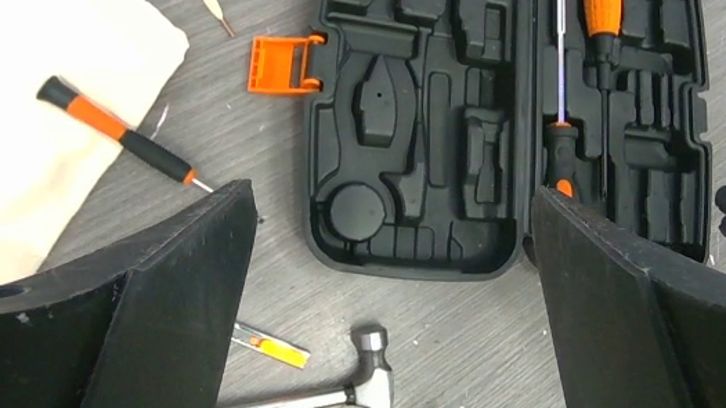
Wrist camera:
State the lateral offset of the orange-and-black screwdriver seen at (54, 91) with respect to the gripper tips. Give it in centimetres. That's 19.0 centimetres left.
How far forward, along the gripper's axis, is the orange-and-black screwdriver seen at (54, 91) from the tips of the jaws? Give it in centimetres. Approx. 12.4 centimetres.
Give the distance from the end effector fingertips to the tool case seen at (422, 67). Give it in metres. Roughly 0.234 metres.
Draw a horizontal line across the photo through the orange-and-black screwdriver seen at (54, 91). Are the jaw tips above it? No.
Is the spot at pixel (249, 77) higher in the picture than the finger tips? Yes.
